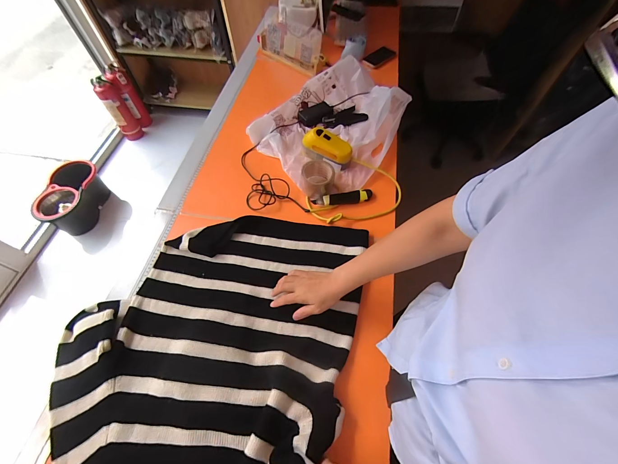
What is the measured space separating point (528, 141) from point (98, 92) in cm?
268.1

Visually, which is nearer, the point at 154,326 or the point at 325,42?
the point at 154,326

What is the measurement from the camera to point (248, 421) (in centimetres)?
50.3

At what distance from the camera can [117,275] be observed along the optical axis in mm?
1885

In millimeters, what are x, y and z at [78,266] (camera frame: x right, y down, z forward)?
(-1420, 216, 1726)

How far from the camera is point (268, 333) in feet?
1.974

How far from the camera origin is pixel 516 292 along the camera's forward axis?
25.0 centimetres

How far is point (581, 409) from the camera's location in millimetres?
192

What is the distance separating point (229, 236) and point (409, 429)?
54.1cm

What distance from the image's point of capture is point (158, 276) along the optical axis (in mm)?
664

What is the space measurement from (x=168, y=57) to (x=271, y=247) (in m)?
1.837

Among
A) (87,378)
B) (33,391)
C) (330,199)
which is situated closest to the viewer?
(87,378)

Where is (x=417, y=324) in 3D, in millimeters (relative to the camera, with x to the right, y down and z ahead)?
(173, 148, 448)

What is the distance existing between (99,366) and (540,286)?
73.1 cm

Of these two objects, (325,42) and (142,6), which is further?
(142,6)

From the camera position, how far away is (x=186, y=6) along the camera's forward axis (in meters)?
1.634

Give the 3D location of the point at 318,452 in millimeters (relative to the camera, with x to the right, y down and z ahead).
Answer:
(16, 364, 463)

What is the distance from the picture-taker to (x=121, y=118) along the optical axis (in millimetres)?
1900

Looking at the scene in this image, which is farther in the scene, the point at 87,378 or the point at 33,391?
the point at 33,391

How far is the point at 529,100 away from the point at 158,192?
2490 millimetres

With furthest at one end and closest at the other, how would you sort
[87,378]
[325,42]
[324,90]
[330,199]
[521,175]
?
1. [325,42]
2. [324,90]
3. [330,199]
4. [87,378]
5. [521,175]

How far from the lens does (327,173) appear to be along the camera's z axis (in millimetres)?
804

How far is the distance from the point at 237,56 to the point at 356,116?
1.270 metres
